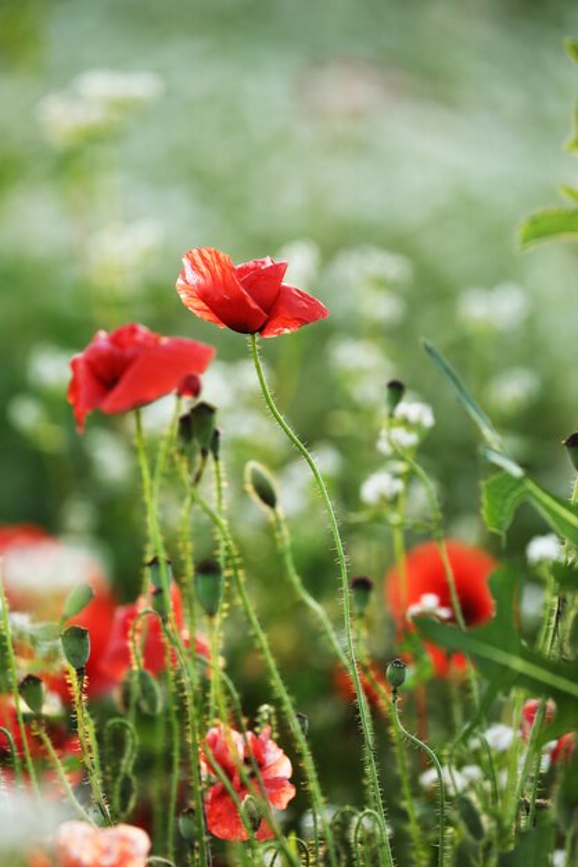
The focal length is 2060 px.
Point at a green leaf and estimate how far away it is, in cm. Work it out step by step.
Location: (465, 396)
Endpoints: (426, 341), (501, 452)
Size in the image = sqrt((501 - 426)^2 + (452 - 341)^2) = 134 px
True size ≈ 4.5 cm
Distance = focal length * true size / size in the image = 2060 * 4.5 / 134 = 69.2 cm
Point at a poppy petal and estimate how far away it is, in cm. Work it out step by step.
Location: (157, 373)
Endpoints: (100, 409), (205, 344)
Size in the image = sqrt((205 - 100)^2 + (409 - 344)^2) = 123 px
True size ≈ 4.3 cm
Distance = focal length * true size / size in the image = 2060 * 4.3 / 123 = 72.0 cm
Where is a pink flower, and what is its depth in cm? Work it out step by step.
Location: (229, 763)
Endpoints: (239, 838), (250, 731)
Size in the image = sqrt((250 - 239)^2 + (838 - 731)^2) = 108 px
True size ≈ 3.9 cm
Distance = focal length * true size / size in the image = 2060 * 3.9 / 108 = 74.4 cm
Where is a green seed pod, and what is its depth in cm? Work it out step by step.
Location: (209, 587)
Endpoints: (207, 561), (211, 617)
Size in the image = sqrt((211 - 207)^2 + (617 - 561)^2) = 56 px
True size ≈ 1.9 cm
Distance = focal length * true size / size in the image = 2060 * 1.9 / 56 = 69.9 cm
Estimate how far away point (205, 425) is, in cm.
73.5
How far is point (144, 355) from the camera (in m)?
0.724
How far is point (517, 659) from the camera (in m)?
0.657
